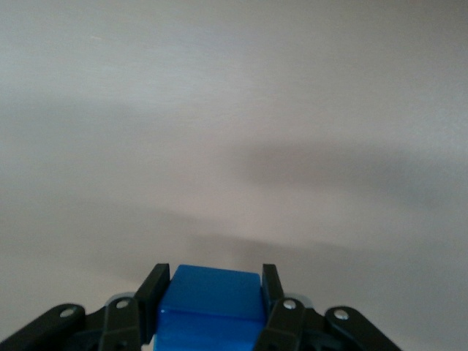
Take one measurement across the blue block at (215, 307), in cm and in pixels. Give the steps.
True size ~ 4.5 cm
Edges: (160, 307), (263, 307)
Size in pixels = 263 - 160 = 103 px
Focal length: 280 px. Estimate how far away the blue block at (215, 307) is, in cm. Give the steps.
Depth = focal length * true size / size in pixels = 280 * 4.5 / 103 = 12.2 cm
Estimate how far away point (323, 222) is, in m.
0.20
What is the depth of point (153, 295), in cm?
12.6
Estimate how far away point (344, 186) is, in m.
0.20
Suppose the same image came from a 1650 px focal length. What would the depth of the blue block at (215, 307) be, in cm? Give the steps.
Depth = focal length * true size / size in pixels = 1650 * 4.5 / 103 = 72.1 cm
